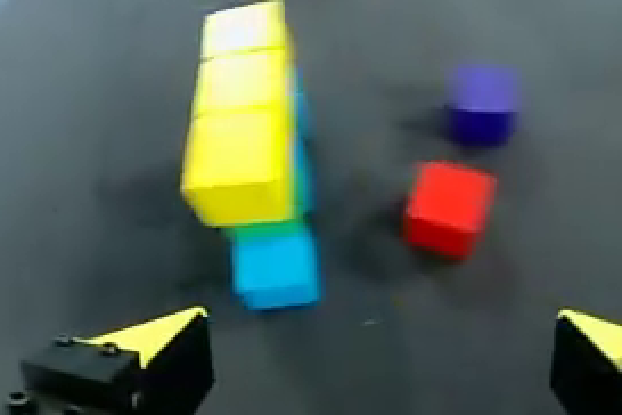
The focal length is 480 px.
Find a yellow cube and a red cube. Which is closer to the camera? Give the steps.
Yellow cube: pixel (238, 183), depth ≈ 15.3 cm
Red cube: pixel (452, 194), depth ≈ 21.2 cm
Compare the depths: 15.3 < 21.2
Closer to the camera: yellow cube
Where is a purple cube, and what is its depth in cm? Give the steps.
Position in the image: (481, 92)
Edge pixels: (483, 64), (483, 144)
Span in pixels = 144 - 64 = 80 px
Physical span ≈ 4.3 cm
Distance = focal length · physical span / span in pixels = 480 · 4.3 / 80 = 25.8 cm
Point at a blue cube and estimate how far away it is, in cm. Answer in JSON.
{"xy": [274, 263], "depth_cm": 19.6}
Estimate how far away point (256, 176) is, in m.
0.153
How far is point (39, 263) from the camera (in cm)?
22.6
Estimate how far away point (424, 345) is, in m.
0.202
